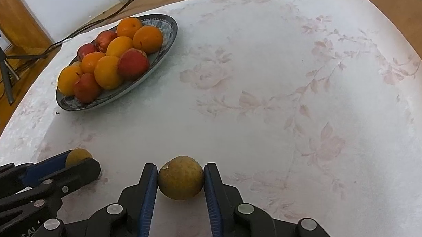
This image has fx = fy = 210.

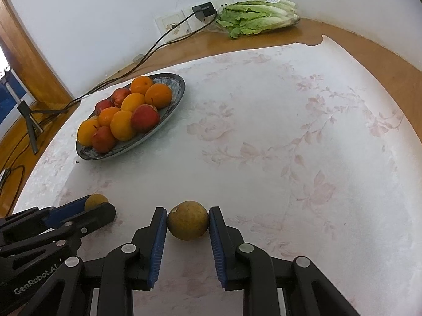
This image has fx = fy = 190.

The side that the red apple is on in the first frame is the left.
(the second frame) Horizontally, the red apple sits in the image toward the left.
